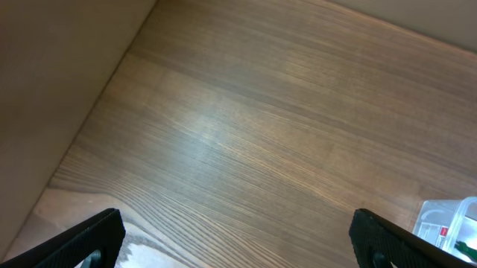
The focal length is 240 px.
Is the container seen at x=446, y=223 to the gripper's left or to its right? Right
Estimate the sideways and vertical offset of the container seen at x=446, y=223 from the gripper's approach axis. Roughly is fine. Right: 0.29 m and down: 0.19 m
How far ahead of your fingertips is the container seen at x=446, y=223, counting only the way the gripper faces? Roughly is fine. 0.18 m
